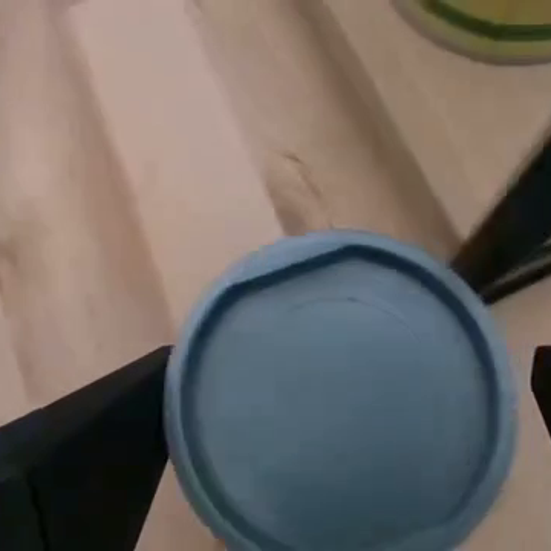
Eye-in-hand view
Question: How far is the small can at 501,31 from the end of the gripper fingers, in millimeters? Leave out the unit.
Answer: 120

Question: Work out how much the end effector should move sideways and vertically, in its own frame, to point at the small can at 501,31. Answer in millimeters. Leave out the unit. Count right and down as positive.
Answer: (48, -75)

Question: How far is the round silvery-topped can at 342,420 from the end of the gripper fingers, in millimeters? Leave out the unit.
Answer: 20

